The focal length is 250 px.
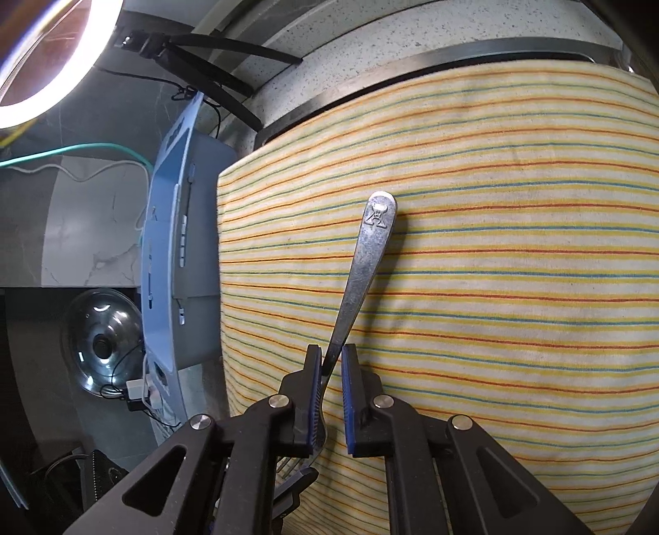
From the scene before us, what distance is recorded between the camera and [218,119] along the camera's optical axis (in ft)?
1.03

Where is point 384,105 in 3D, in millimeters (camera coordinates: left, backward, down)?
(-29, -113, -100)

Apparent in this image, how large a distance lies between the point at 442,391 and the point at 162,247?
0.39m

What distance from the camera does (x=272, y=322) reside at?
17.2 cm

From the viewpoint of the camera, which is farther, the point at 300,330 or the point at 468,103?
the point at 300,330

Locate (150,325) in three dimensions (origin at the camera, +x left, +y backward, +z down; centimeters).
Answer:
(26.8, -30.6, 5.9)

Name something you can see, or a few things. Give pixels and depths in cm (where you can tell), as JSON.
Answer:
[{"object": "striped cloth", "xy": [494, 288], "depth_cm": 8.6}, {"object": "handle", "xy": [367, 264], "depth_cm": 11.0}, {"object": "metal lid", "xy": [103, 342]}, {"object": "ring light", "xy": [45, 62]}, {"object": "basket", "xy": [165, 264]}]

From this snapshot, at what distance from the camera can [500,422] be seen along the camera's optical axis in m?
0.08

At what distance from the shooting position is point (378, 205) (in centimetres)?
10.5

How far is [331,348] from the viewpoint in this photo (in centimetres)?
12.2

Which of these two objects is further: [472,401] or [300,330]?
[300,330]

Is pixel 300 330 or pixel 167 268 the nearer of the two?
pixel 300 330

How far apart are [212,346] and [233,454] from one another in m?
0.21

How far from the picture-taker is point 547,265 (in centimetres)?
7.1

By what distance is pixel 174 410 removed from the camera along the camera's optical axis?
0.737 ft

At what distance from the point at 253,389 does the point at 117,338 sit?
0.59 m

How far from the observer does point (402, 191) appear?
0.11m

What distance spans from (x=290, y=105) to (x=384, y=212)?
0.21 m
